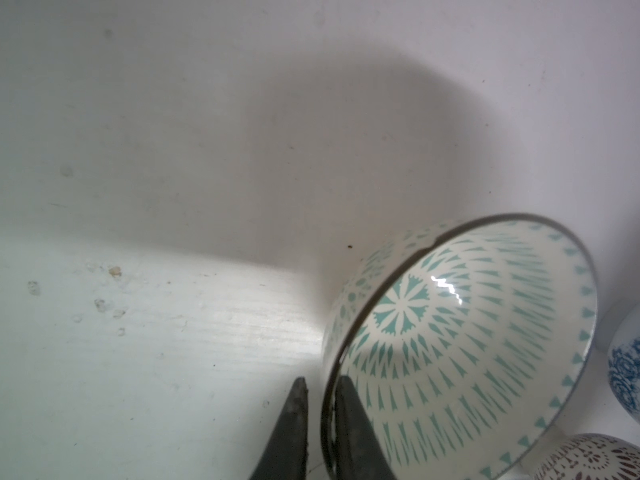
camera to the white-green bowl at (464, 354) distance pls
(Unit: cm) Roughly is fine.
Roughly 14 cm
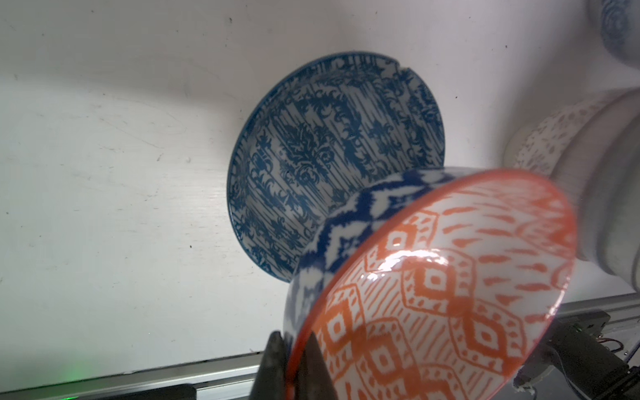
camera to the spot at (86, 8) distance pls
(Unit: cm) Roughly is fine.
Roughly 12 cm
